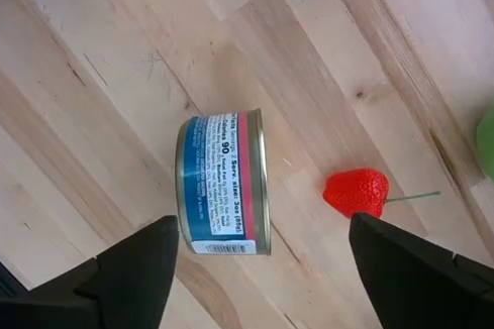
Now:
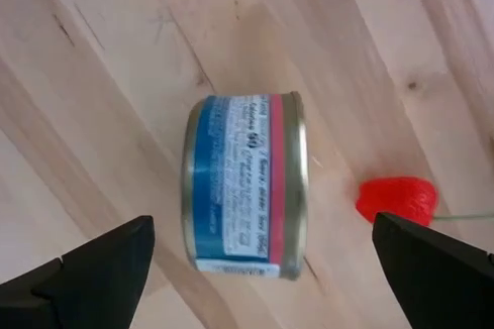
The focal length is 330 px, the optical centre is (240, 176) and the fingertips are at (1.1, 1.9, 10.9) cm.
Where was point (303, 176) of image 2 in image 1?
[263, 170]
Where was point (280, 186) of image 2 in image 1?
[247, 179]
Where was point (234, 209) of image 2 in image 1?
[215, 199]
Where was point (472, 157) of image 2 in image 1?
[417, 149]
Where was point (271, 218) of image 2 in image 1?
[243, 203]
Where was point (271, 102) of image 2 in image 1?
[238, 118]
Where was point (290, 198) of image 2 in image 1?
[255, 186]
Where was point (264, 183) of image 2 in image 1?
[235, 178]
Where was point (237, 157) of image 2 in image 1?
[215, 161]
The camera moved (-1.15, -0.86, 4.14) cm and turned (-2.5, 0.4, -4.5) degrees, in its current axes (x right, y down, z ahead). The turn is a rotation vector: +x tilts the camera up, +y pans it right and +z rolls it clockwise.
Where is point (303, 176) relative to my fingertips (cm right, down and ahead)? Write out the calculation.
Same point in image 1: (263, 170)
Lens distortion: small
With the camera's turn undone = (263, 170) rotated by (2.5, -0.4, 4.5) degrees = (262, 157)
Shift in x = 262 − 303 = -41 px
Pixels from centre = 262 − 240 = 22 px
Depth = (focal length × move right − pixels from centre × move ahead) ÷ shift = (330 × (-1.15) − 22 × 4.14) ÷ (-41) = (-379.5 − 91.08) ÷ (-41) = -470.58 ÷ (-41) = 11.5 cm
Right of the camera = (x − centre x) × depth ÷ focal length = (303 − 240) × 11.5 ÷ 330 = 2.2 cm
Down from the camera = (y − centre y) × depth ÷ focal length = (176 − 176) × 11.5 ÷ 330 = 0.0 cm
From the fingertips = (right, down, depth) − fingertips = (2.2, 0.0, 11.5) − (1.1, 1.9, 10.9) = (1.1, -1.9, 0.6) cm
Is that point where the fingertips would close? maybe
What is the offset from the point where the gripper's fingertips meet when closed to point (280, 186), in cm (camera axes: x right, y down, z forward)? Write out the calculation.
Same point in image 1: (247, 179)
Lens distortion: small
With the camera's turn undone = (247, 179) rotated by (2.5, -0.4, 4.5) degrees = (245, 165)
Shift in x = 245 − 280 = -35 px
Pixels from centre = 245 − 240 = 5 px
Depth = (focal length × move right − pixels from centre × move ahead) ÷ shift = (330 × (-1.15) − 5 × 4.14) ÷ (-35) = (-379.5 − 20.7) ÷ (-35) = -400.2 ÷ (-35) = 11.4 cm
Right of the camera = (x − centre x) × depth ÷ focal length = (280 − 240) × 11.4 ÷ 330 = 1.4 cm
Down from the camera = (y − centre y) × depth ÷ focal length = (186 − 176) × 11.4 ÷ 330 = 0.3 cm
From the fingertips = (right, down, depth) − fingertips = (1.4, 0.3, 11.4) − (1.1, 1.9, 10.9) = (0.3, -1.6, 0.5) cm
Is that point where the fingertips would close? maybe
